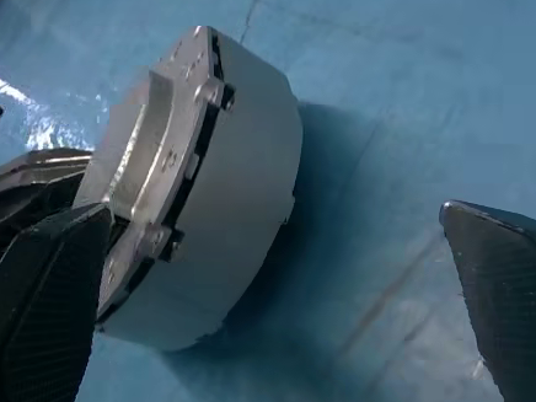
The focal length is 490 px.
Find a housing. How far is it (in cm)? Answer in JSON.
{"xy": [228, 199], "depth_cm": 11.8}
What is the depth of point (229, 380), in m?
0.141
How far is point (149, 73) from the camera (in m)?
0.131
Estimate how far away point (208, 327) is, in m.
0.131
